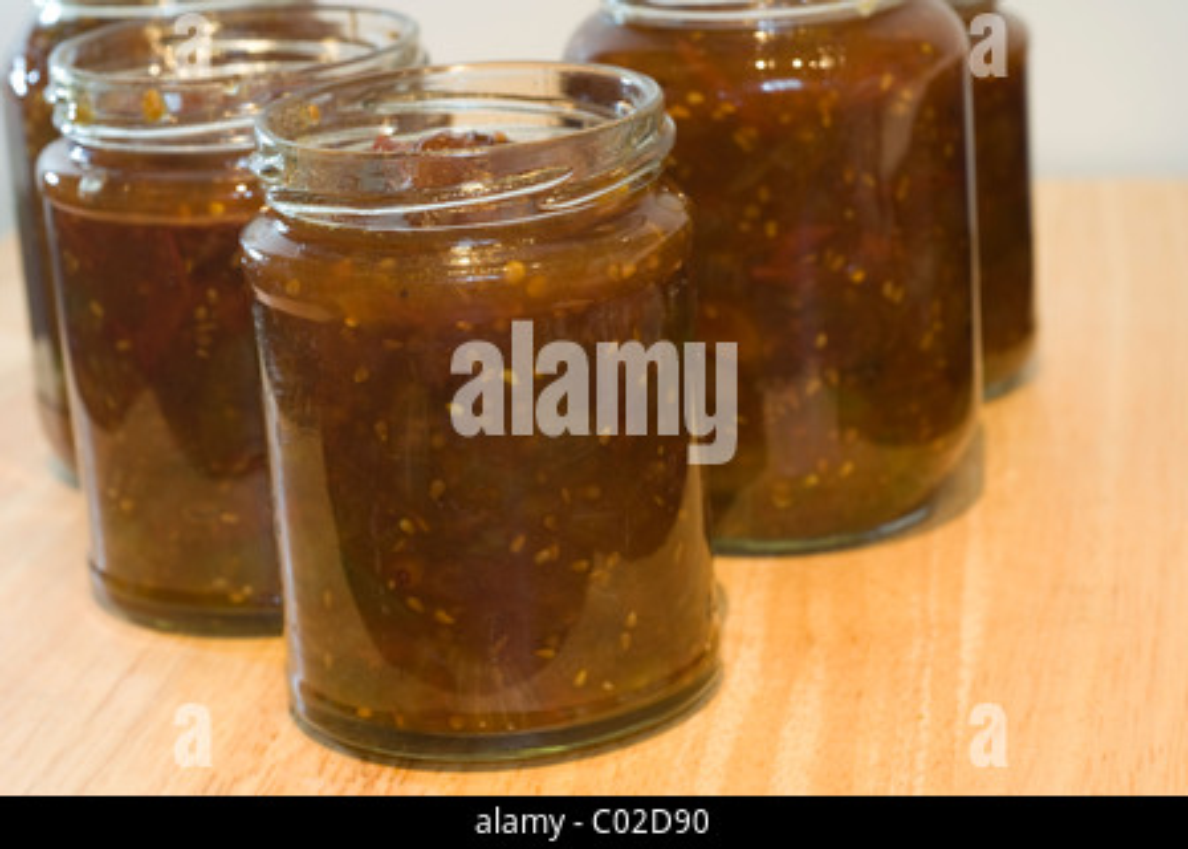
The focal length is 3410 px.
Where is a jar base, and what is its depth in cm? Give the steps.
Position in the image: (497, 744)
Edges: (306, 733), (714, 691)
Apparent span = √((714 − 306)² + (733 − 691)²) = 410 px
True span ≈ 6.7 cm
Depth = focal length × true span ÷ apparent span = 3410 × 6.7 ÷ 410 = 55.7 cm
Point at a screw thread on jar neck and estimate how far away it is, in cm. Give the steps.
Position in the image: (462, 181)
Edges: (255, 165), (674, 133)
Apparent span = √((674 − 255)² + (165 − 133)²) = 420 px
True span ≈ 6.7 cm
Depth = focal length × true span ÷ apparent span = 3410 × 6.7 ÷ 420 = 54.4 cm
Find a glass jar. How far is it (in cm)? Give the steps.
Position in the image: (383, 447)
Edges: (446, 70), (499, 754)
Apparent span = √((499 − 446)² + (754 − 70)²) = 686 px
True span ≈ 10.9 cm
Depth = focal length × true span ÷ apparent span = 3410 × 10.9 ÷ 686 = 54.2 cm
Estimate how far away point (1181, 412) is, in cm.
68.6
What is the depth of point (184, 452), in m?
0.60
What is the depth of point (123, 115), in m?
0.59
